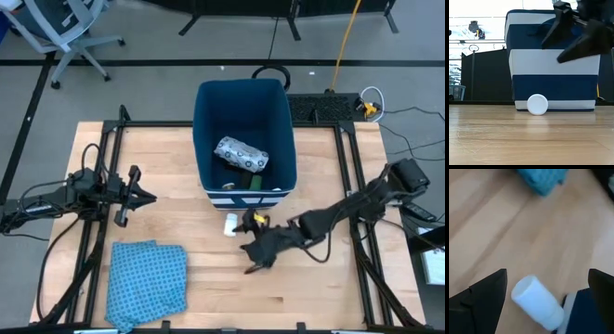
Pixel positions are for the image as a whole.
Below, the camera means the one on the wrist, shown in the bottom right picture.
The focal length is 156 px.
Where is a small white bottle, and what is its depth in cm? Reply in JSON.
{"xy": [536, 302], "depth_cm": 18.9}
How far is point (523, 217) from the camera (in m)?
0.25
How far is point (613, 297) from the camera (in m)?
0.08
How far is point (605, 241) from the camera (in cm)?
38.6
